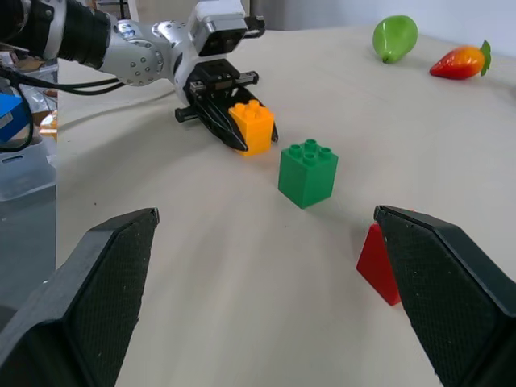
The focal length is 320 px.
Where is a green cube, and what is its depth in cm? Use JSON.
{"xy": [307, 164], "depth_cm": 23.2}
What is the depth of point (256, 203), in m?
0.257
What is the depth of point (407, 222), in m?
0.085
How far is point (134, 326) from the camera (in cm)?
8.1
